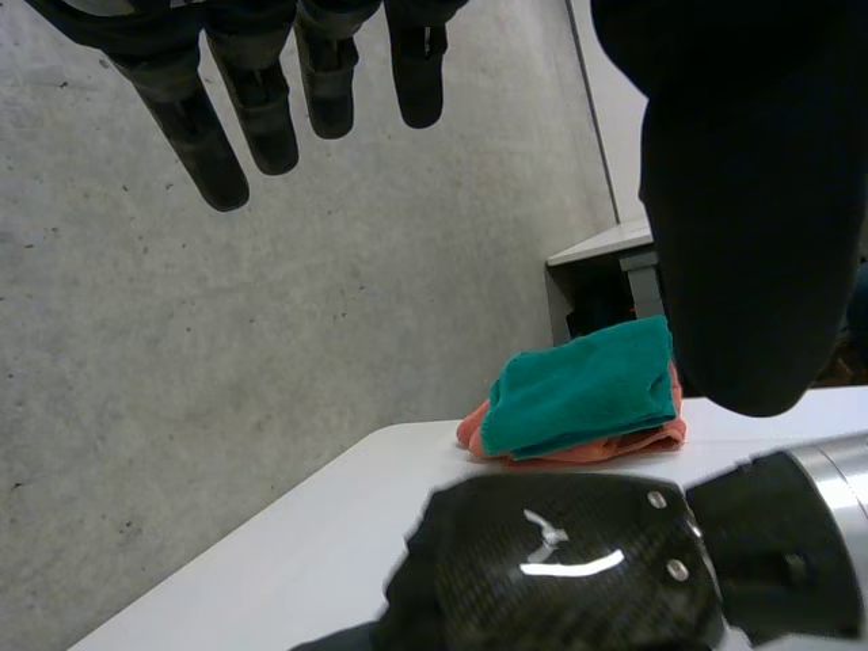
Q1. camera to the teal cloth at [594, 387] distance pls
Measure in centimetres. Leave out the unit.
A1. 53.2

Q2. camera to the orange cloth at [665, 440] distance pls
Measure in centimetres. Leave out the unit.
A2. 56.6

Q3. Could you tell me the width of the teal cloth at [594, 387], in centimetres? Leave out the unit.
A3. 11.1

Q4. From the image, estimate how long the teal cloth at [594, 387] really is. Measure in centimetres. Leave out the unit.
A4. 19.2

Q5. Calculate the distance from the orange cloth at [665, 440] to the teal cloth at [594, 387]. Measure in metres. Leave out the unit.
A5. 0.110

